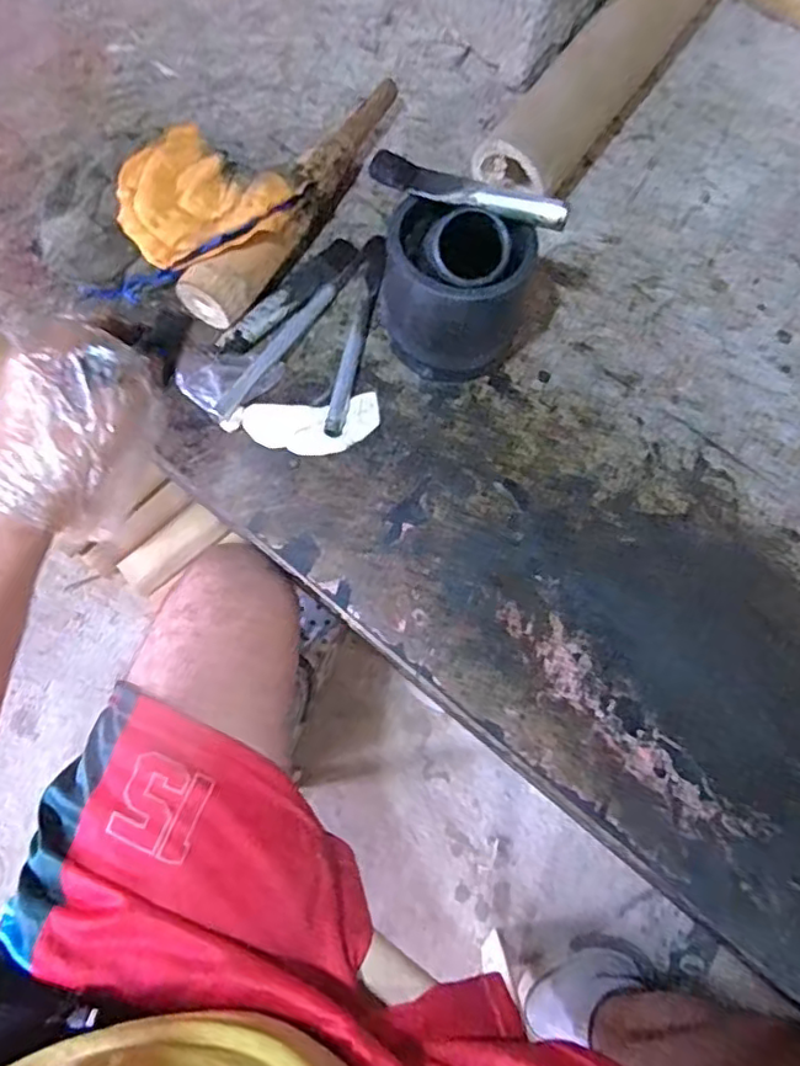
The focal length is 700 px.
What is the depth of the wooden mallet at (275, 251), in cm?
58.4
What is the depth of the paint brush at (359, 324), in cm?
56.2
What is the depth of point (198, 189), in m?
0.537
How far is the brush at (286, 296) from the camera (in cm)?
57.2
